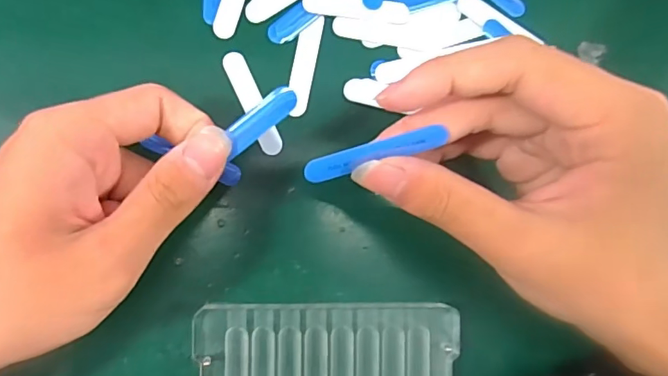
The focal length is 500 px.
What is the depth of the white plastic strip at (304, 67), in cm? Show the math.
Opposite edges: (315, 19), (295, 117)
Actual span ~ 4.7 cm
Apparent span = sqrt((315 - 295)**2 + (117 - 19)**2) = 100 px
Distance from the camera = focal length * actual span / apparent span = 500 * 4.7 / 100 = 23.5 cm
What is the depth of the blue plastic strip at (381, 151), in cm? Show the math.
Opposite edges: (303, 175), (448, 132)
Actual span ~ 5.3 cm
Apparent span = sqrt((448 - 303)**2 + (175 - 132)**2) = 151 px
Distance from the camera = focal length * actual span / apparent span = 500 * 5.3 / 151 = 17.5 cm
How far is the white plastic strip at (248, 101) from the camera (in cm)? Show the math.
Opposite edges: (228, 52), (276, 155)
Actual span ~ 5.3 cm
Apparent span = sqrt((276 - 228)**2 + (155 - 52)**2) = 114 px
Distance from the camera = focal length * actual span / apparent span = 500 * 5.3 / 114 = 23.2 cm
